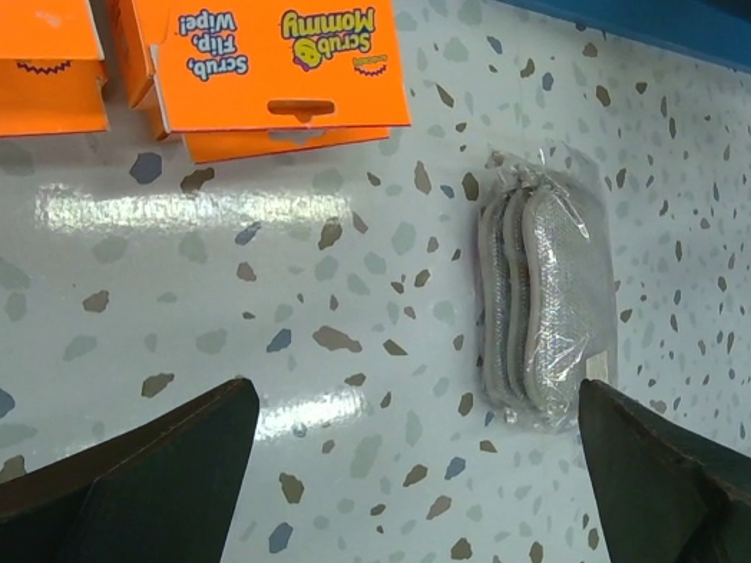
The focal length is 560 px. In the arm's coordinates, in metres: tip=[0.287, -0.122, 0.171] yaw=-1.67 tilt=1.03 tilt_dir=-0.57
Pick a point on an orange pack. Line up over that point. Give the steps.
Orange pack: pixel (247, 45)
Where the gripper would land: (227, 353)
Gap right in the image: about -0.021 m (measured in the arm's xy plane; from this camera angle, the point appears right of the landing spot)
Gap up in the image: about 0.114 m
Image right, in the arm's axes = (cos(yaw), sin(yaw)) = (cos(-1.67), sin(-1.67)) = (-0.099, -0.995)
Image up, in the arm's axes = (-sin(yaw), cos(yaw)) = (0.995, -0.099)
Move = gap right * image right + gap up * image up = -0.021 * (-0.099, -0.995) + 0.114 * (0.995, -0.099) = (0.116, 0.010) m
New position = tip + move = (0.287, -0.122) + (0.116, 0.010) = (0.403, -0.112) m
Length of the move = sqrt(0.116^2 + 0.010^2) = 0.116 m
Lined up already (within 0.02 m)? 0.116 >= 0.02, so no
